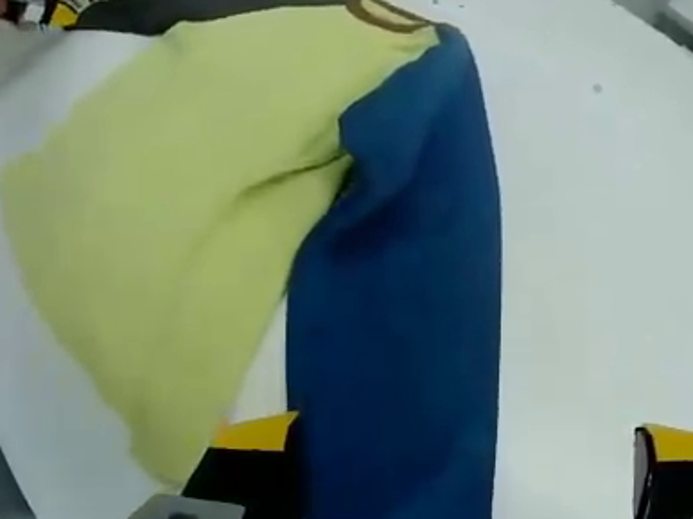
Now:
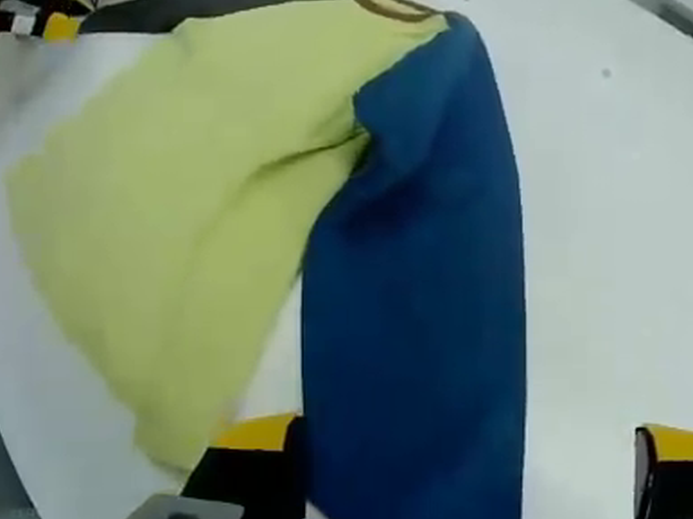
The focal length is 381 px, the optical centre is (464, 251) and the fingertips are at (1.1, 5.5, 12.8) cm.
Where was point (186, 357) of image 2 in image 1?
[177, 368]
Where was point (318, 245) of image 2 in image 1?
[303, 267]
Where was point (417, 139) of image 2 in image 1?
[402, 159]
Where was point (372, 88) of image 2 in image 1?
[359, 109]
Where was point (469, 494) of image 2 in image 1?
[444, 503]
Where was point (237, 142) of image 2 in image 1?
[227, 157]
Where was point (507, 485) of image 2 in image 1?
[479, 495]
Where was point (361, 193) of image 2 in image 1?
[345, 215]
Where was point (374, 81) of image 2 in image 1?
[361, 101]
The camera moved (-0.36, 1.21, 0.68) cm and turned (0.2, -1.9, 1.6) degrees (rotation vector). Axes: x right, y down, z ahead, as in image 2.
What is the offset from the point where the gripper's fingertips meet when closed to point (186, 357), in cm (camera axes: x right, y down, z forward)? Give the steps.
Same point in image 1: (177, 368)
Lens distortion: too large to triangulate
Estimated depth ≈ 13.1 cm
Right of the camera ≈ -12.4 cm
Down from the camera ≈ 4.7 cm
Offset = (right, down, depth) − fingertips = (-12.4, 4.7, 13.1) − (1.1, 5.5, 12.8) = (-13.5, -0.8, 0.3) cm
Is that point where the fingertips would close? no
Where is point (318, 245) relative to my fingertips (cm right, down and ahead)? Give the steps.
Same point in image 1: (303, 267)
Lens distortion: too large to triangulate
Estimated depth ≈ 17.5 cm
Right of the camera ≈ -7.1 cm
Down from the camera ≈ -0.3 cm
Offset = (right, down, depth) − fingertips = (-7.1, -0.3, 17.5) − (1.1, 5.5, 12.8) = (-8.2, -5.8, 4.7) cm
Is that point where the fingertips would close? no
